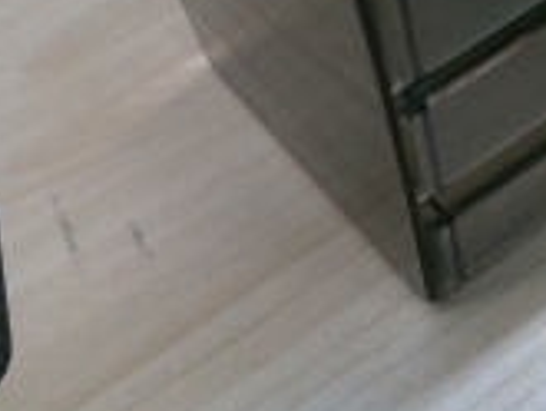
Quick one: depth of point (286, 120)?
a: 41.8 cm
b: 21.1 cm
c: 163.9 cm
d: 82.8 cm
b
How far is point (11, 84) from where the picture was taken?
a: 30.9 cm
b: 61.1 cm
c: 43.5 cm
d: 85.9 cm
a
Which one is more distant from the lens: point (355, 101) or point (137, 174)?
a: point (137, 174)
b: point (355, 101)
a
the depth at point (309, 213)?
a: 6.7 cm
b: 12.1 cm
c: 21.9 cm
c
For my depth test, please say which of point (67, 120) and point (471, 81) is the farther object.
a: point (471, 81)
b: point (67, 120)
b
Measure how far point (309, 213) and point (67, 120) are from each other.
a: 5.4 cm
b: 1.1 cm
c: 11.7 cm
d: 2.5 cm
c
